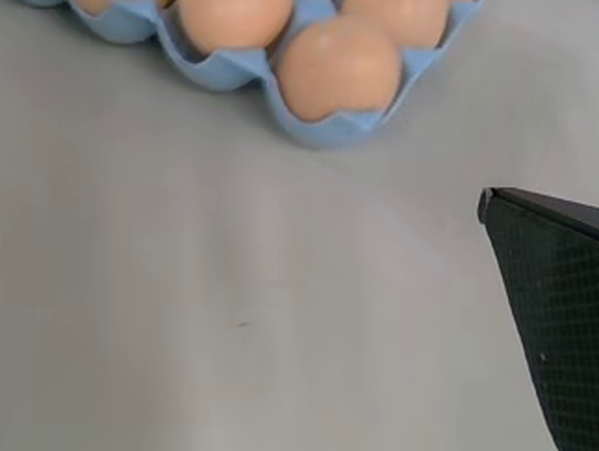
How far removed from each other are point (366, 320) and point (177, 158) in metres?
0.088

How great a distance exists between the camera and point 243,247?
236 millimetres

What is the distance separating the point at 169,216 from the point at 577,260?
0.170m

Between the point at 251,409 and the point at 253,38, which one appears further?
the point at 253,38

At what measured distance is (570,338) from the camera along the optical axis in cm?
8.7

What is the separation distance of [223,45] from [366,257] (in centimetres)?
8.8

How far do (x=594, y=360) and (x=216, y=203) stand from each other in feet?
0.581

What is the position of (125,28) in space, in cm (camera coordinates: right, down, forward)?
(-6.7, -7.6, 27.4)

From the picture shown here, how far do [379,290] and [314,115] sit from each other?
0.203ft

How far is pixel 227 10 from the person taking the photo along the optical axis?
25.2cm

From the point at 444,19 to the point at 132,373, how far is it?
7.26 inches

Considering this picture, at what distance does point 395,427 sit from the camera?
202 mm

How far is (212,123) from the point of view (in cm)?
27.8

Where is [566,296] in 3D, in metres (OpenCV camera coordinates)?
(0.030, 0.008, 0.088)

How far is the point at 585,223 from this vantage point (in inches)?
3.42

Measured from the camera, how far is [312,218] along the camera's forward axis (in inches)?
9.96

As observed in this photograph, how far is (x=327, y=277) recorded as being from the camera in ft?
0.770

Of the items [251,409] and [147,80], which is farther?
[147,80]

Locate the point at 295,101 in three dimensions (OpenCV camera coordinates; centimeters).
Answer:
(-0.2, -4.3, 25.1)

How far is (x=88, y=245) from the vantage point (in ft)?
0.731
